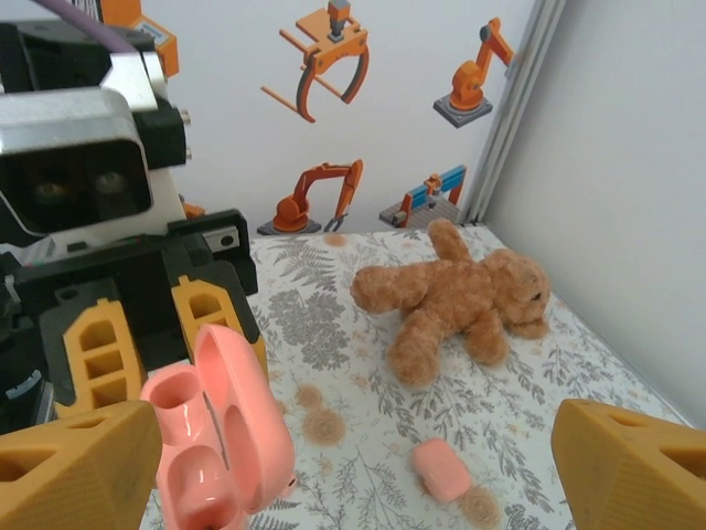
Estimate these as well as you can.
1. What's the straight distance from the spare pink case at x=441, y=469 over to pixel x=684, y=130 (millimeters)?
546 millimeters
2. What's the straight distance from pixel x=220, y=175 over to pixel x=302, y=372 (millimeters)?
383 millimeters
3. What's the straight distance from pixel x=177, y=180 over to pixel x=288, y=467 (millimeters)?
680 millimeters
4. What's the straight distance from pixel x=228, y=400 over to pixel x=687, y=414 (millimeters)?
691 millimeters
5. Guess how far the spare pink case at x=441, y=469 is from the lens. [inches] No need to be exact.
17 inches
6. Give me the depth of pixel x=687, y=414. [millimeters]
587 millimeters
